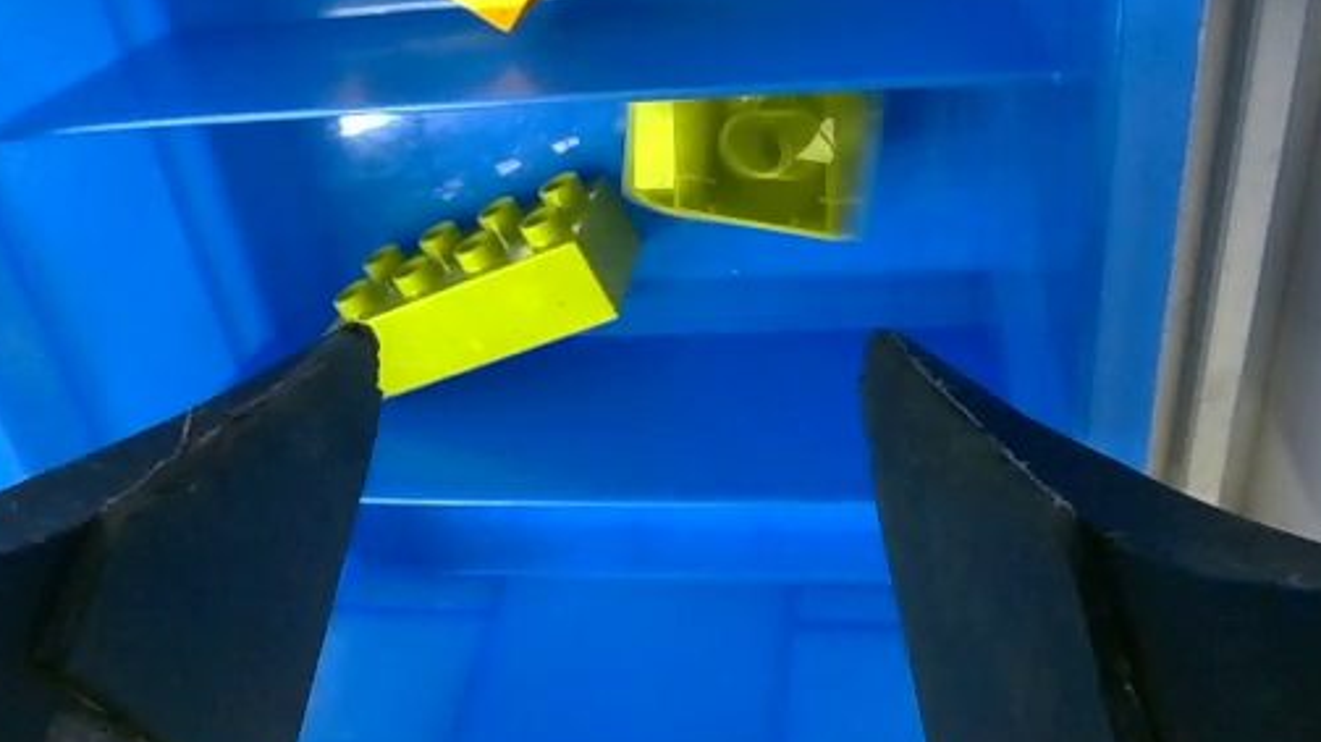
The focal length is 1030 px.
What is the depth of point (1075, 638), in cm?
7.4
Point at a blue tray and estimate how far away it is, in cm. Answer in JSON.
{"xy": [659, 528], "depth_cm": 27.7}
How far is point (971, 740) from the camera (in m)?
0.10
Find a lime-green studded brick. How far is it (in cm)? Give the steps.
Pixel: (536, 279)
Edges: (470, 232), (519, 353)
Apparent size = sqrt((519 - 470)^2 + (353 - 232)^2) = 131 px
Physical size ≈ 2.7 cm
Depth = focal length * physical size / apparent size = 1030 * 2.7 / 131 = 21.2 cm
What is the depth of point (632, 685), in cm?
25.5
